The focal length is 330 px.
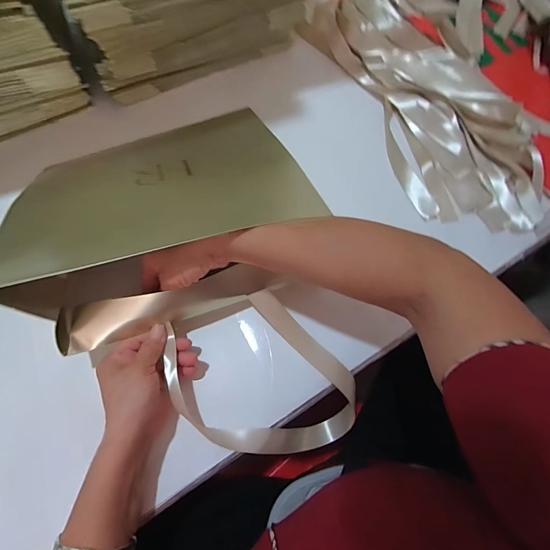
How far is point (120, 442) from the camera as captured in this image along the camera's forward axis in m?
0.287

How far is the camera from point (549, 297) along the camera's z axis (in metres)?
0.863

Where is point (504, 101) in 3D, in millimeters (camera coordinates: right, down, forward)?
(315, -237, 454)

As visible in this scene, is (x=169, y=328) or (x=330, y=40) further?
(x=330, y=40)

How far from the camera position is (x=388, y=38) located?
1.737 feet

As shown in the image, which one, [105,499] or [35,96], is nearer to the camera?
[105,499]

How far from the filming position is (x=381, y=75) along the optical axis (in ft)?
1.684

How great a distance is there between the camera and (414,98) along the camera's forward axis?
1.665 feet

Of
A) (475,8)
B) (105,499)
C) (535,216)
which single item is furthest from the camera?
(475,8)

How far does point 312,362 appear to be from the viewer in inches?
14.97

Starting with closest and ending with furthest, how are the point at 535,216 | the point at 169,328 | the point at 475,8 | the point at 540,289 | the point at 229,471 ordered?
the point at 169,328 < the point at 535,216 < the point at 229,471 < the point at 475,8 < the point at 540,289

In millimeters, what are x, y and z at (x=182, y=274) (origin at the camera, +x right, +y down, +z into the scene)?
(-88, 0, 318)

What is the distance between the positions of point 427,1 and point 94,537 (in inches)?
34.36

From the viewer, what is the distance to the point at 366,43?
53.5 cm

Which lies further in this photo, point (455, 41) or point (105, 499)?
point (455, 41)

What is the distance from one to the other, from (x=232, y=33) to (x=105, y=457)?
552 mm

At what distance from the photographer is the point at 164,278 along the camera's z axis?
32.2 cm

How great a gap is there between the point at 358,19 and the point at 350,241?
47.8 cm

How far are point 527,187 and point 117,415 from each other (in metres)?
0.553

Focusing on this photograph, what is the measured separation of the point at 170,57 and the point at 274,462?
0.629 meters

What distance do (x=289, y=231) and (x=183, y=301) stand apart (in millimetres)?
161

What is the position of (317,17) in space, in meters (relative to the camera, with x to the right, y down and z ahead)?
(0.072, -0.432, 0.556)

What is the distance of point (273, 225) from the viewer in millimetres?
296
